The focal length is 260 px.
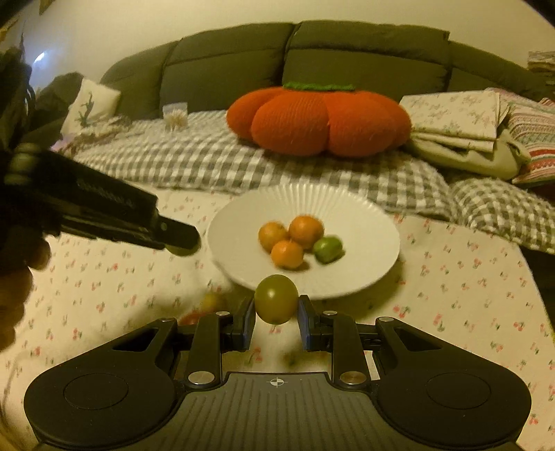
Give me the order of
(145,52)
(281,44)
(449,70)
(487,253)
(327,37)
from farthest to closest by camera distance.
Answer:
(145,52) > (281,44) > (327,37) > (449,70) > (487,253)

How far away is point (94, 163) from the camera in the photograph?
0.552 metres

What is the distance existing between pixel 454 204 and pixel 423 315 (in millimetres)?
232

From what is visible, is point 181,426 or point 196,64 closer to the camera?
point 181,426

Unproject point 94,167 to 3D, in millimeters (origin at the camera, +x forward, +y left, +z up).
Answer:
(545, 492, 194)

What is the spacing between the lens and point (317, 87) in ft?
1.381

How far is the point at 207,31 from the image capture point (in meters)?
0.886

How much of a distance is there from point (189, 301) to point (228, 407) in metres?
0.218

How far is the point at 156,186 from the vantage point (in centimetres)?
47.3

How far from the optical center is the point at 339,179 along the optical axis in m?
0.393

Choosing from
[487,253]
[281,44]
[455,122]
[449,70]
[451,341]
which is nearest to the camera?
[451,341]

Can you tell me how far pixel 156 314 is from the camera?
233 millimetres

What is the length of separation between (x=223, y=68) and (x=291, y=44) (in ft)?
0.924

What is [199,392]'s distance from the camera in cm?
5.1

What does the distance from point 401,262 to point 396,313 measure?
0.082m

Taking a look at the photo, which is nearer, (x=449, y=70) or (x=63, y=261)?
(x=63, y=261)

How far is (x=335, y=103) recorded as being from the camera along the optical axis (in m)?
0.370

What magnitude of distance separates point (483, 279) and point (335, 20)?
1.029m

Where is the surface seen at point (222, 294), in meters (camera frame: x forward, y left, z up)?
(0.257, 0.058, -0.056)

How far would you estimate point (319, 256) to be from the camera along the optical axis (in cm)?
27.9

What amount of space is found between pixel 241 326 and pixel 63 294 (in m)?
0.309

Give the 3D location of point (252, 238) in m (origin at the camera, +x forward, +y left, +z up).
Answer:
(0.309, 0.032, 0.002)
